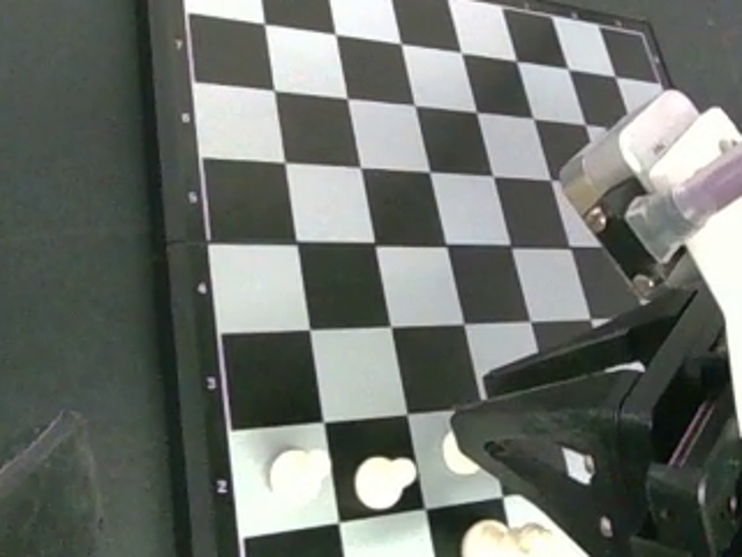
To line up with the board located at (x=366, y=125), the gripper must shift left.
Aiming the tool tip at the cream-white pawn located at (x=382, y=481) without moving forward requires sixteen millimetres to the left and one hundred forty-six millimetres down.
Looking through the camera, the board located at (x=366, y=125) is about three hundred sixty-four millimetres away.
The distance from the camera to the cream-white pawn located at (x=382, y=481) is two hundred ninety millimetres.
